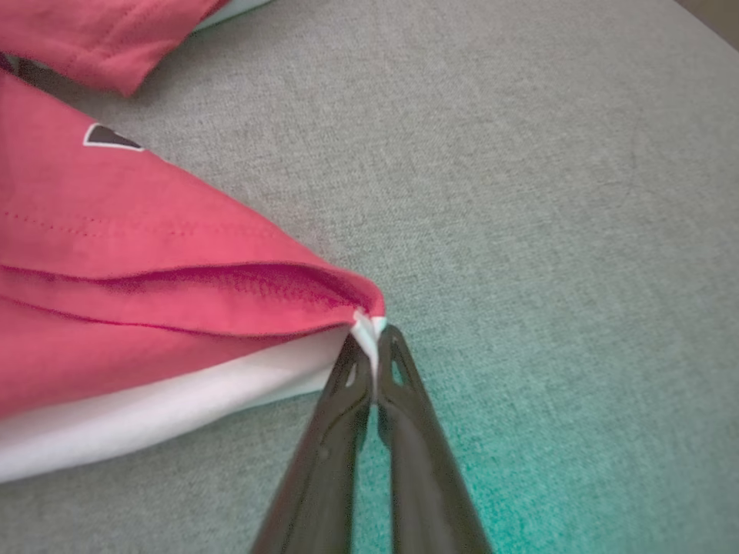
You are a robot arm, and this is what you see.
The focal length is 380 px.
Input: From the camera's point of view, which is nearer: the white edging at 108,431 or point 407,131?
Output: the white edging at 108,431
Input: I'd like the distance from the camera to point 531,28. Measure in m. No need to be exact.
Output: Estimated at 0.18 metres.
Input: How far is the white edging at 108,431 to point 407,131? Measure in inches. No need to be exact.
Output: roughly 5 inches
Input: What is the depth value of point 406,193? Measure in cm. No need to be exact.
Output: Roughly 13 centimetres.
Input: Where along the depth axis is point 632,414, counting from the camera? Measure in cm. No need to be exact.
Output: 10 centimetres, roughly.
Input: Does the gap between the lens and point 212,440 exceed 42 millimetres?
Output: yes
